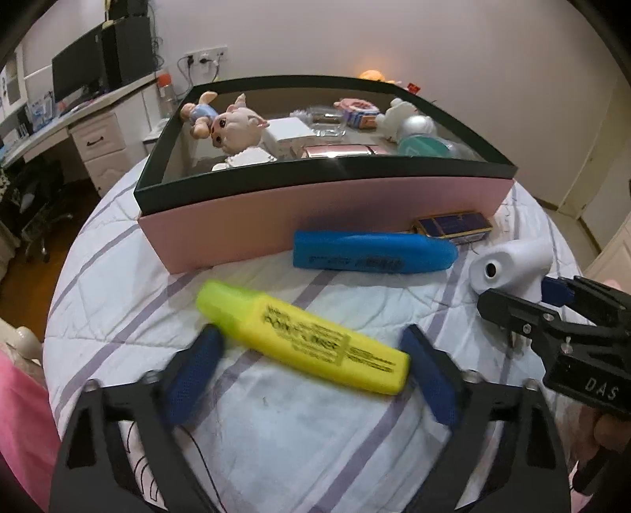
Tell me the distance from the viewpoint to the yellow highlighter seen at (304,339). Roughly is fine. Approximately 10 cm
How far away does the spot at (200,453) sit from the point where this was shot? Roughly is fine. Approximately 7 cm
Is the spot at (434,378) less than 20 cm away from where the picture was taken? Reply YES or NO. YES
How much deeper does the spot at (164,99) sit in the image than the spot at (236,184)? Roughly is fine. Approximately 80 cm
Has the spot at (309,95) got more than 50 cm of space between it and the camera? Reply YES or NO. NO
